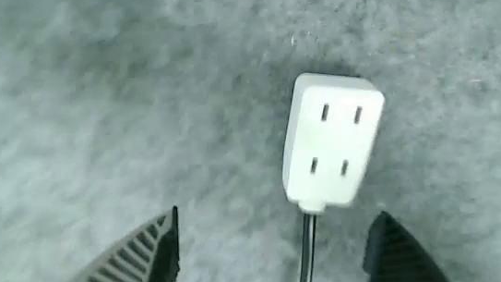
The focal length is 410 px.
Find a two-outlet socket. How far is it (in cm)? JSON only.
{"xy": [335, 116], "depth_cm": 14.7}
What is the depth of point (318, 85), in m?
0.14
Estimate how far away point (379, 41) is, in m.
0.16
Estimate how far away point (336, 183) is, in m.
0.16
